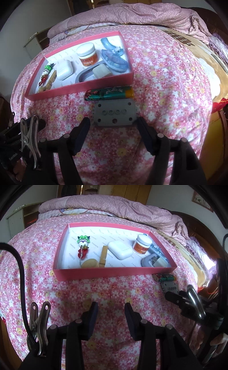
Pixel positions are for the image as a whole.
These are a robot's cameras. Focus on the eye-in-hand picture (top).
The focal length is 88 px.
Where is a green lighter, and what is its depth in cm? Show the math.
Pixel: (109, 93)
Opposite edges: (84, 95), (133, 91)
Apparent span = sqrt((133 - 84)^2 + (95 - 91)^2) = 49 px
Physical span ≈ 7.8 cm
Distance from the camera = focal length * physical span / apparent span = 88 * 7.8 / 49 = 14.0 cm
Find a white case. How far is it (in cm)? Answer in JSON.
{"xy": [64, 70], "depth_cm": 16.9}
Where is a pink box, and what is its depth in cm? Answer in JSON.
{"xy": [79, 88], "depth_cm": 14.5}
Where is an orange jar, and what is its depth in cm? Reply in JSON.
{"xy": [87, 55], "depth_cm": 16.0}
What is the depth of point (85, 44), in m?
0.161
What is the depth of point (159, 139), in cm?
6.6
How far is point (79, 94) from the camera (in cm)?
15.8
